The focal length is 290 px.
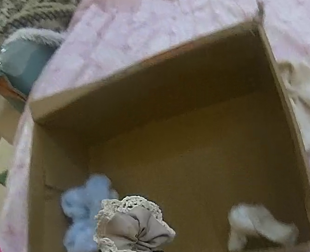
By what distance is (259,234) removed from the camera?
0.758 feet

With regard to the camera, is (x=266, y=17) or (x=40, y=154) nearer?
(x=40, y=154)

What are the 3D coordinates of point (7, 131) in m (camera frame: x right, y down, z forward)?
(-0.557, -0.001, 0.990)

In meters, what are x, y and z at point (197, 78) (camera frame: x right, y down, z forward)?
(0.043, -0.050, 0.293)

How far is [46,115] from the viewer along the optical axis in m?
0.33

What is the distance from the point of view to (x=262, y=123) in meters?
0.30

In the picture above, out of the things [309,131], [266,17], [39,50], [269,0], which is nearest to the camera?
[309,131]

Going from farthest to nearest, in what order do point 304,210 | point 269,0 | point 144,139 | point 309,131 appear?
point 269,0, point 144,139, point 309,131, point 304,210

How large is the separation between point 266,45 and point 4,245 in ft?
1.64

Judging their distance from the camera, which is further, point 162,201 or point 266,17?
point 266,17

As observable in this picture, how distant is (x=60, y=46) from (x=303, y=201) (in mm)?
710

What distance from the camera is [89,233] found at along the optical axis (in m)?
0.30

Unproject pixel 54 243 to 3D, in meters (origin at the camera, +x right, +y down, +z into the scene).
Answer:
(-0.118, 0.134, 0.297)

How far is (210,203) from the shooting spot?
0.29 meters

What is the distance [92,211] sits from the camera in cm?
30.3

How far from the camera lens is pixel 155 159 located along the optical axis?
348 millimetres

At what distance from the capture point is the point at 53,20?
0.78m

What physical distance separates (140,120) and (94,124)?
5.8 centimetres

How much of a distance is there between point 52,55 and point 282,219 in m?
0.74

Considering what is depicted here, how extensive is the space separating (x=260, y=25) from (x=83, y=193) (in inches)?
10.51

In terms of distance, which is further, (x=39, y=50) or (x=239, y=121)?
(x=39, y=50)

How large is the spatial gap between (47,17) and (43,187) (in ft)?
2.05

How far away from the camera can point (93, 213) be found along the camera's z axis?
30.2cm
